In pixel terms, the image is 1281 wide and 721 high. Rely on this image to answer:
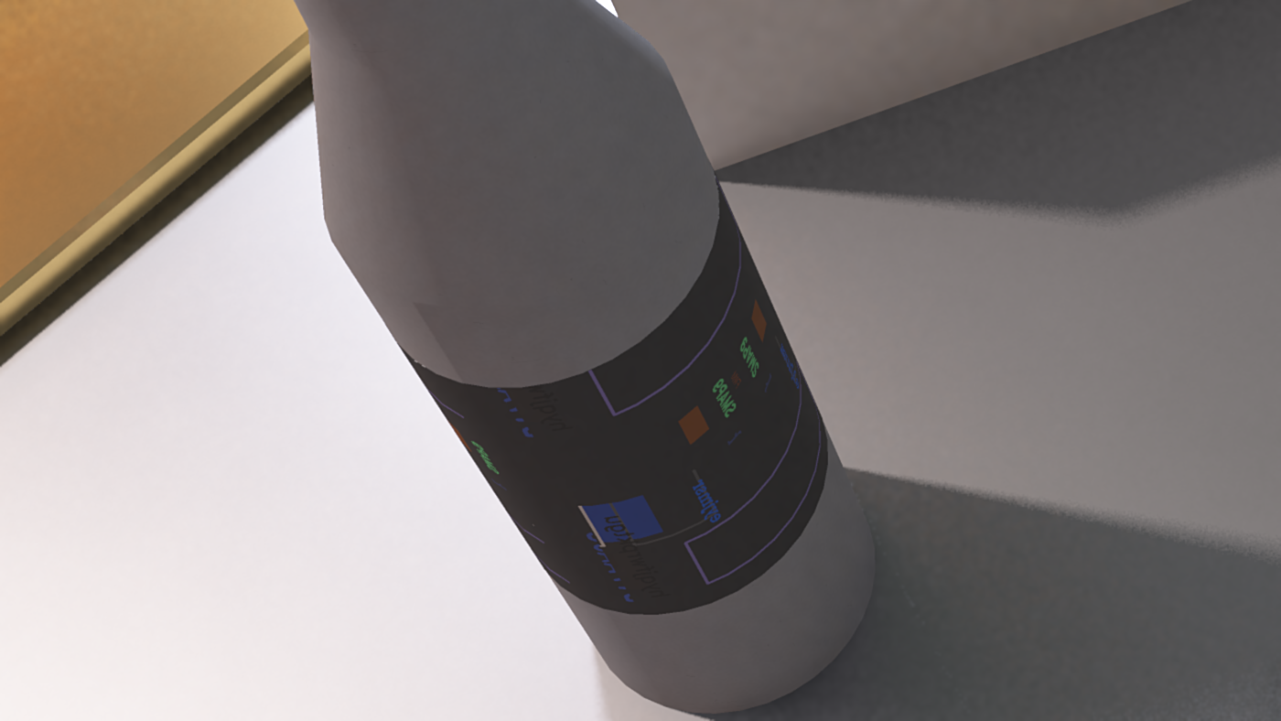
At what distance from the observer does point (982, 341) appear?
52.3cm

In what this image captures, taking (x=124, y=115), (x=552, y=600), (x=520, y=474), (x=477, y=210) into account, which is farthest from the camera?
(x=124, y=115)

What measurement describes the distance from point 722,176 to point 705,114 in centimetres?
1.8

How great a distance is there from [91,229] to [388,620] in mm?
141

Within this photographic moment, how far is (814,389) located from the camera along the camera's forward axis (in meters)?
0.529

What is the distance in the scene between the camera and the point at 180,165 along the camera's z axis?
2.015 feet

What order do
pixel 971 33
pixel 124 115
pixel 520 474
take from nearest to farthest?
pixel 520 474 < pixel 971 33 < pixel 124 115

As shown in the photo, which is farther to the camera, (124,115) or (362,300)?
(124,115)

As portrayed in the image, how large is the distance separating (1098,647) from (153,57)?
0.290m

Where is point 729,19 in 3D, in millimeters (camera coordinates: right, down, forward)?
(19, -72, 536)

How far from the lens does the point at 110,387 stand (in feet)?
1.931

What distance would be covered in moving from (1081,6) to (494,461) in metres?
0.197

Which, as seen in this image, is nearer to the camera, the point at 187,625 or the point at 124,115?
the point at 187,625

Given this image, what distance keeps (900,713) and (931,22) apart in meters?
0.156

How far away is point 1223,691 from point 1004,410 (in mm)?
78

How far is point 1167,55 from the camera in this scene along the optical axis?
1.809 feet

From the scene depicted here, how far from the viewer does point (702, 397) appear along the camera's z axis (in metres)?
0.419

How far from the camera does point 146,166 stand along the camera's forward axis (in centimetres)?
61.0

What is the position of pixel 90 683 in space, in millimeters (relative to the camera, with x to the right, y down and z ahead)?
(-118, 69, 541)

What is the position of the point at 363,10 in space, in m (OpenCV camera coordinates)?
(-0.039, -0.049, 0.354)

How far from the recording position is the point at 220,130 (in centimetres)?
61.7

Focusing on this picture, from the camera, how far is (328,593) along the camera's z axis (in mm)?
536
